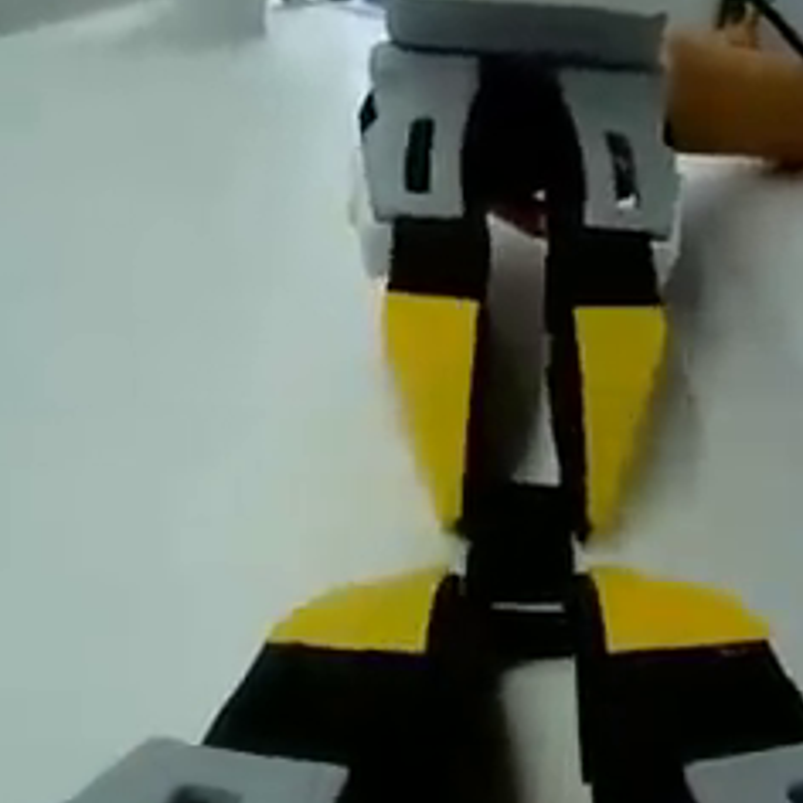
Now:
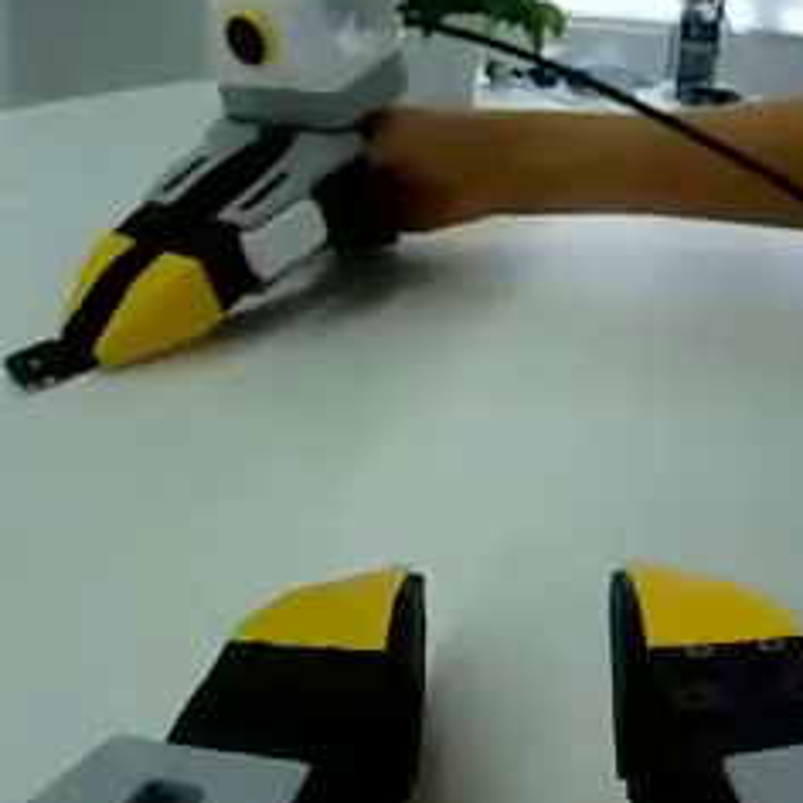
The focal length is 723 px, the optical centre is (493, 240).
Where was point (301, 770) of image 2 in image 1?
on the gripper
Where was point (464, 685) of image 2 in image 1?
hidden
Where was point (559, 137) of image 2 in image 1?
moved
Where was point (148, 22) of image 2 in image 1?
out of view
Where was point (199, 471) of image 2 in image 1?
out of view
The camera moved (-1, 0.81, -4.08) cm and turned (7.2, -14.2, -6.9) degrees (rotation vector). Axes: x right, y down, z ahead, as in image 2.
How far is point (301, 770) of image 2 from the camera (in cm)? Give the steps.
Same point in image 1: it moves with the camera, so can't triangulate
Estimated depth ≈ 5.5 cm
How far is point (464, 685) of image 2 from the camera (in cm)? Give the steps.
Same point in image 1: hidden, so can't triangulate
Estimated depth ≈ 11.8 cm
